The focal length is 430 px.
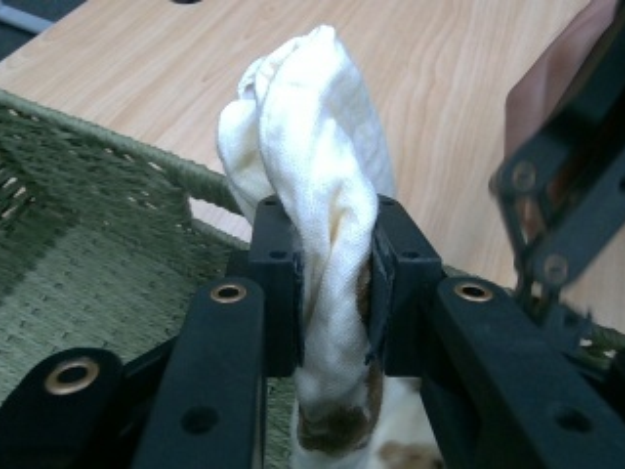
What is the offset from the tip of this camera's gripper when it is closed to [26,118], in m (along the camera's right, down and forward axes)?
(-0.140, -0.057, 0.082)

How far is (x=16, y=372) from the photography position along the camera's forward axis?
22.8 cm

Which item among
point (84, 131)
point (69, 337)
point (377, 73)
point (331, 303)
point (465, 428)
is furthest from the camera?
point (377, 73)

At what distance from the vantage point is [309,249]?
94mm

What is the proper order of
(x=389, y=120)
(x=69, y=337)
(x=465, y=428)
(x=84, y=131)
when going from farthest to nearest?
(x=389, y=120), (x=69, y=337), (x=84, y=131), (x=465, y=428)

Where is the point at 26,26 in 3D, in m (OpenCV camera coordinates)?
(-1.013, -0.737, 1.448)

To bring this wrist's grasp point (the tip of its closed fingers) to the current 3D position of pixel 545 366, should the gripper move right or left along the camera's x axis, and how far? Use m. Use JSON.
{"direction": "right", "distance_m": 0.027}

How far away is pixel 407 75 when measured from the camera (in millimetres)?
405

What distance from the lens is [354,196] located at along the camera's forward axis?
0.096 m

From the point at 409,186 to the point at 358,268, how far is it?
9.77 inches

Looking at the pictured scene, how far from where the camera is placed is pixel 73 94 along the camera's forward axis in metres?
0.361

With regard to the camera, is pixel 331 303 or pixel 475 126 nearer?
pixel 331 303

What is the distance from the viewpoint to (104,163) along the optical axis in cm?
19.4

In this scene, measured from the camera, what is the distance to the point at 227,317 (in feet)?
0.223

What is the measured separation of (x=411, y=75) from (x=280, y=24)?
14.8 centimetres

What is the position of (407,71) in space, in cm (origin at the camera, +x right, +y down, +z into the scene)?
(9.0, -15.6, 40.9)

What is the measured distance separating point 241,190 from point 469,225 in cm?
23.6

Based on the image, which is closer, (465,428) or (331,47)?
(465,428)

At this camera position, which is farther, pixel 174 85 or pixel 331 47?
pixel 174 85

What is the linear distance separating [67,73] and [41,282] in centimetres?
22.0

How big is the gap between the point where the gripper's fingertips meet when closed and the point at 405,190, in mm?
226

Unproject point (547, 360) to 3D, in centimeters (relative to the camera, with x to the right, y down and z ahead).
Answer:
(3.3, 1.8, 6.0)

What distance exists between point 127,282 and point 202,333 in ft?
0.730

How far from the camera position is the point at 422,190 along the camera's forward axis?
12.87 inches

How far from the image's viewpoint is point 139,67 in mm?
388

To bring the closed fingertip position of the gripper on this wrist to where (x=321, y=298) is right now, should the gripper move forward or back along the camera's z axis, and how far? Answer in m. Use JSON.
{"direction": "back", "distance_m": 0.020}

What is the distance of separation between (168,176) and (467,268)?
20.8 centimetres
